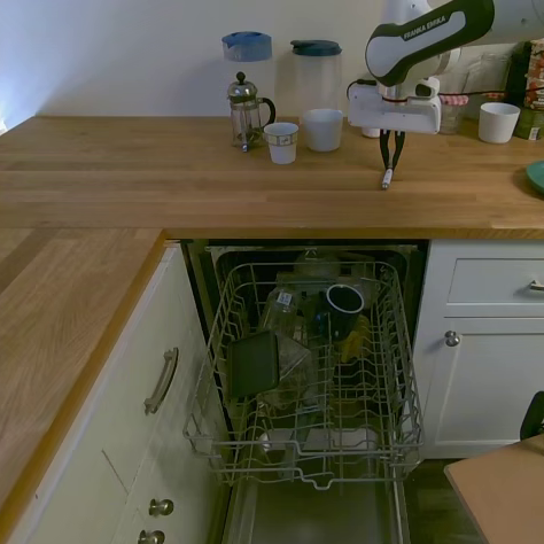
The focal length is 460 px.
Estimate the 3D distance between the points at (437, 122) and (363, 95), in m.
0.165
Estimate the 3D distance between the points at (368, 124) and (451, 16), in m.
0.354
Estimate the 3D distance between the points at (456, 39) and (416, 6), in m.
0.206
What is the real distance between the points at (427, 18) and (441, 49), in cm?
4.9
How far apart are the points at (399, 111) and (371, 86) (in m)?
0.080
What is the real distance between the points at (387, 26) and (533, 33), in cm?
23.6
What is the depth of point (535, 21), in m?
0.602
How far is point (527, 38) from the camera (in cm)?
63.8
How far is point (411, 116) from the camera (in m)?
0.953
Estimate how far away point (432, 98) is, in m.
0.906
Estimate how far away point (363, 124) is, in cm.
99.5
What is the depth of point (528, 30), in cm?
61.9
